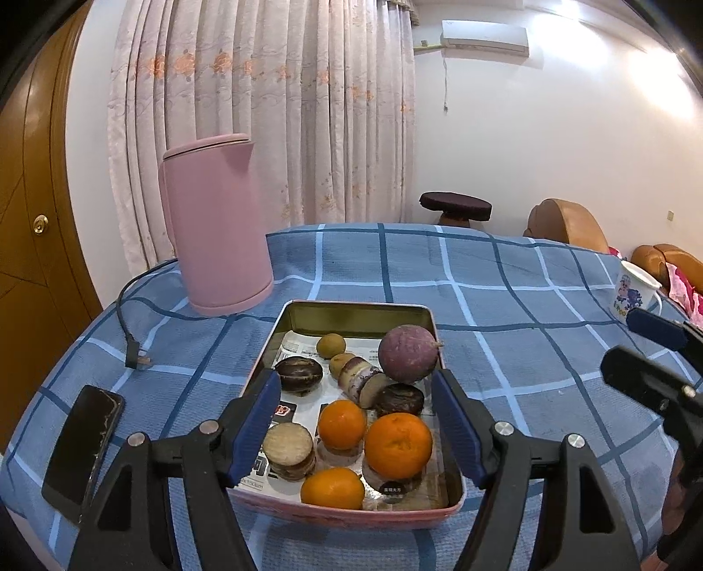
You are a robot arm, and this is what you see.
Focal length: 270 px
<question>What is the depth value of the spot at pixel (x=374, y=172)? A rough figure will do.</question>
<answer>It's 1.84 meters away.</answer>
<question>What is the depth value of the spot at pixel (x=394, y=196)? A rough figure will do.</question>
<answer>It's 2.17 meters away.</answer>
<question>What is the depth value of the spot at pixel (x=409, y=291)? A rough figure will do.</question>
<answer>It's 0.38 meters away.</answer>
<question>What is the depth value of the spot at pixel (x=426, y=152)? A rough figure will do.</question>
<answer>It's 2.25 meters away.</answer>
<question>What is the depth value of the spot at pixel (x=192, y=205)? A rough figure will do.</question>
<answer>It's 0.26 meters away.</answer>
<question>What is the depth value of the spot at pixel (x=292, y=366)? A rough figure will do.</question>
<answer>It's 0.22 meters away.</answer>
